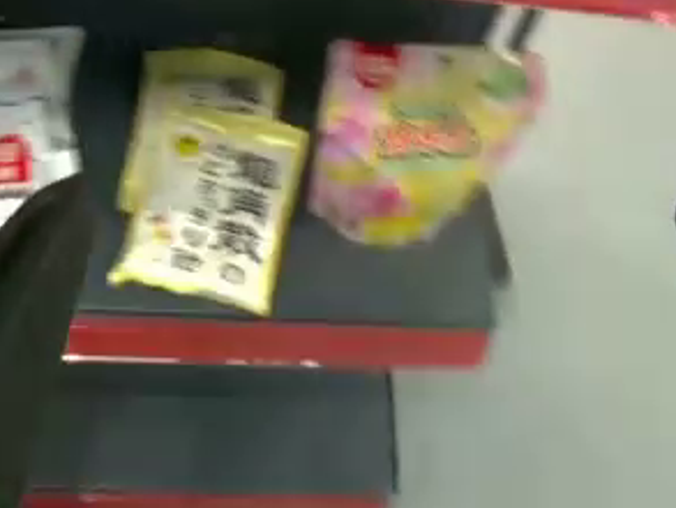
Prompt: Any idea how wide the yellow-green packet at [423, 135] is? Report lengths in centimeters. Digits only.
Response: 15.4

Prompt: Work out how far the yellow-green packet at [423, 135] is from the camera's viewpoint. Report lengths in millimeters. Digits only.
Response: 603

